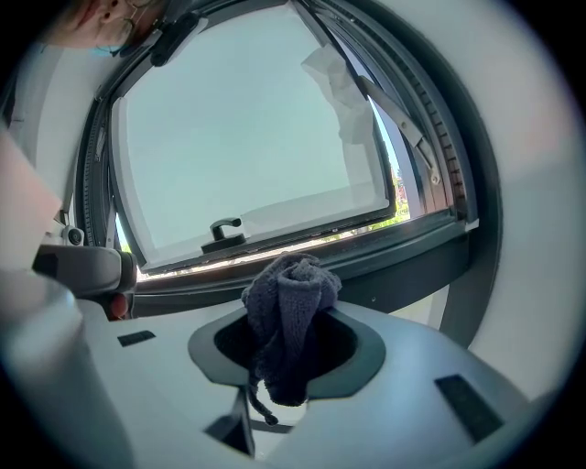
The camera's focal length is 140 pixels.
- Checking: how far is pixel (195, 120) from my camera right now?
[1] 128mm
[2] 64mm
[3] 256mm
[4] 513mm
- 3
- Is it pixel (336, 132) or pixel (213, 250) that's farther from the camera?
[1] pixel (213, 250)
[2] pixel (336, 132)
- 1
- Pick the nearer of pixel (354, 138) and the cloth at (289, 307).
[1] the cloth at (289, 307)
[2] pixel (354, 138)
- 1
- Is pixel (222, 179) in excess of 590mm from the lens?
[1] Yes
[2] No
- 2
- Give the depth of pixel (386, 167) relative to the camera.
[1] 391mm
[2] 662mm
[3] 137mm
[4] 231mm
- 4
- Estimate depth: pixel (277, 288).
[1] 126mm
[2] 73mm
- 2
